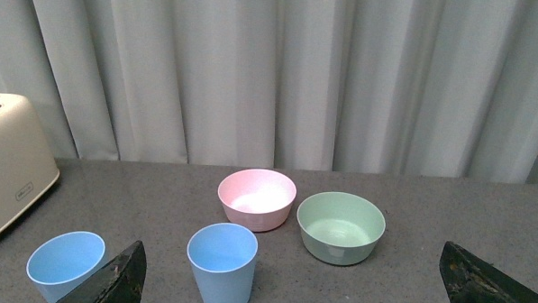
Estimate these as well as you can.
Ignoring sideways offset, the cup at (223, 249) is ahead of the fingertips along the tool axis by 9.8 inches.
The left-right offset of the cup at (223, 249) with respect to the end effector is 1.9 inches left.
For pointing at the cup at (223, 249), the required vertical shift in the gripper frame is down.
